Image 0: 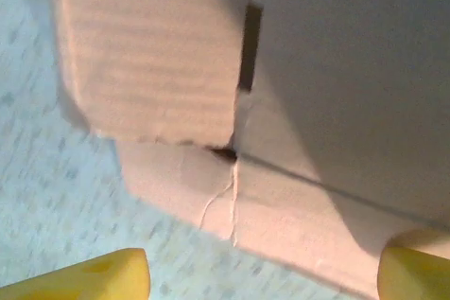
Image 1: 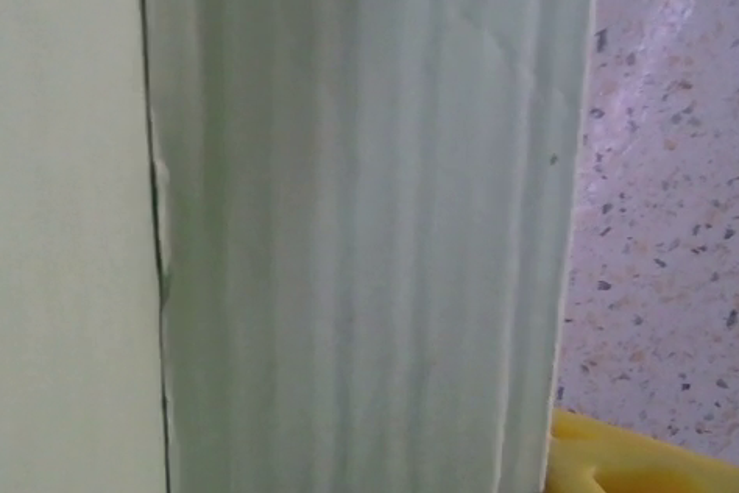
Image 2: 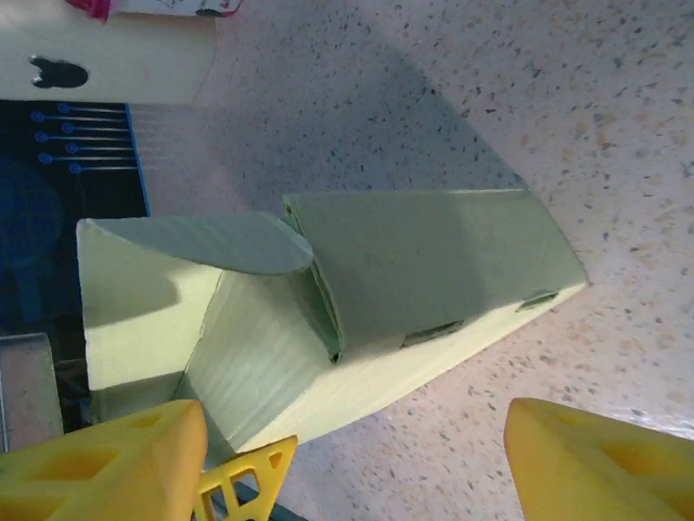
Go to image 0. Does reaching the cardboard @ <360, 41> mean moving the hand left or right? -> right
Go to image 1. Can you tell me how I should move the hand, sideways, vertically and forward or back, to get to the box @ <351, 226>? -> right: 0.0 inches / up: 1.8 inches / back: 0.7 inches
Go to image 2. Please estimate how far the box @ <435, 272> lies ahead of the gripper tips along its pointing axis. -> about 1.1 inches
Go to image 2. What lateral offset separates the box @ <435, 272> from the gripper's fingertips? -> right: 0.8 inches
